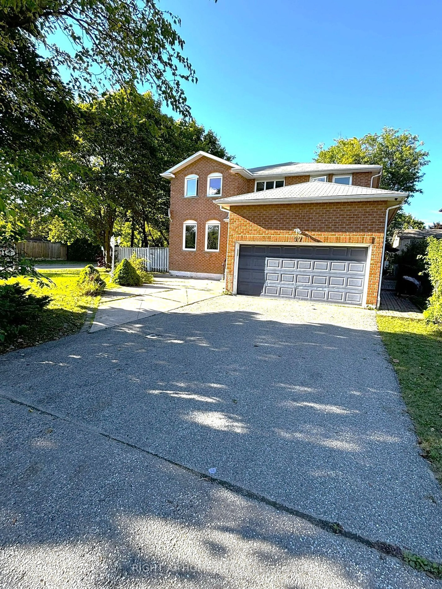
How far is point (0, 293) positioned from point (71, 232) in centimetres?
152

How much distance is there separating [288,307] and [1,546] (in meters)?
8.68

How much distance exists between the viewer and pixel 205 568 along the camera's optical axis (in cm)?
157

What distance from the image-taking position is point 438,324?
725cm

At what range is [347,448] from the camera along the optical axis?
2.70m

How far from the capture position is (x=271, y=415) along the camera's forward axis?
10.6 feet

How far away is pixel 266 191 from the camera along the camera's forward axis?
1178 cm

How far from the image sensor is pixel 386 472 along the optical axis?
2402 millimetres

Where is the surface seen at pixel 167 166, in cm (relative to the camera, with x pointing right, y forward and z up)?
(-394, 2069, 942)

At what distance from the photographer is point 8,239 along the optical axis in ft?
15.9

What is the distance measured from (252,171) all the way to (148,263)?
29.6ft

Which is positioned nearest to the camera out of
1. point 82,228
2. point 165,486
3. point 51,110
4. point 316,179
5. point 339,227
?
point 165,486

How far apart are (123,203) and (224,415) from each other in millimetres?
18304

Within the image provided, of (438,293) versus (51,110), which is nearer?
(51,110)

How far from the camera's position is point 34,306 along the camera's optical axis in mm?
5758

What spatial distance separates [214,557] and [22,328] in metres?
5.40

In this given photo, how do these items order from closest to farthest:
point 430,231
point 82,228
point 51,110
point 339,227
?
point 82,228 → point 51,110 → point 339,227 → point 430,231

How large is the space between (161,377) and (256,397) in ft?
4.59

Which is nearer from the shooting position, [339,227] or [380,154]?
[339,227]

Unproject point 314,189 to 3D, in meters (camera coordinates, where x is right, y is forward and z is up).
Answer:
(3.63, 10.93, 4.10)

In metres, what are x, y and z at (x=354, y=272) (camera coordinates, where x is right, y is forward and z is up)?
(4.56, 9.59, 0.74)

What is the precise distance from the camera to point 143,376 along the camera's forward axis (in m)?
4.11

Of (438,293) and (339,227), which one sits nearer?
(438,293)
